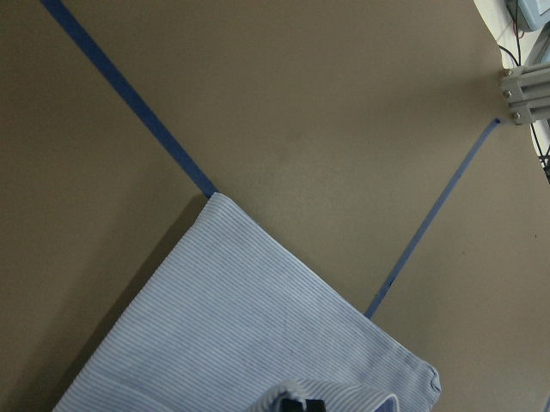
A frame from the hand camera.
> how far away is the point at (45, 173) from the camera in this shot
23.4 cm
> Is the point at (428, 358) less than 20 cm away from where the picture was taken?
no
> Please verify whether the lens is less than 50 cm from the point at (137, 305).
yes
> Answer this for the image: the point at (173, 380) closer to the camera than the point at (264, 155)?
yes
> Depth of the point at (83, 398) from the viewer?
23.7 cm
